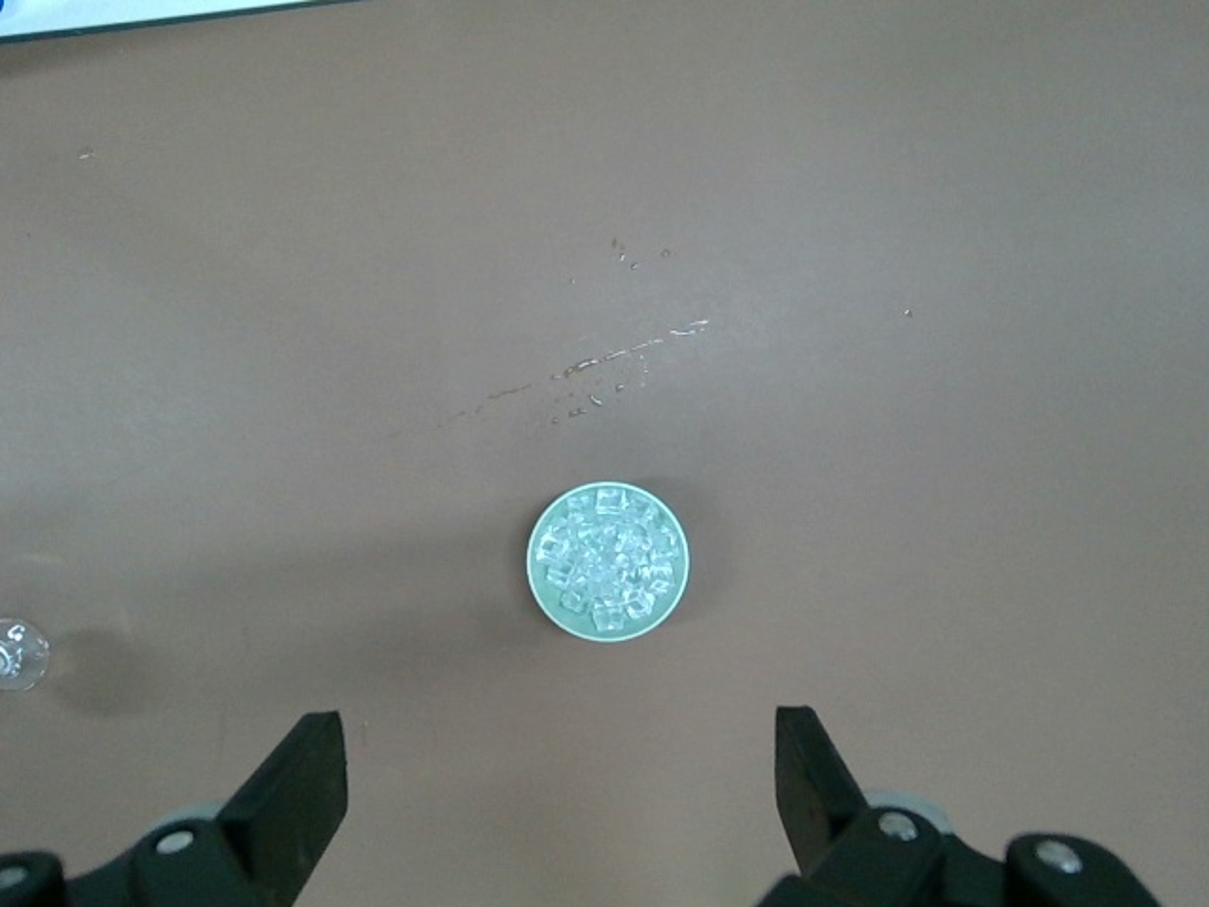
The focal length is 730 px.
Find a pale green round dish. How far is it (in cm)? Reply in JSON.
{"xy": [607, 565], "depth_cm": 62.7}
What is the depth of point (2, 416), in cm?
65.6
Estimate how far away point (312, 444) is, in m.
0.656
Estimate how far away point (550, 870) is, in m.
0.680
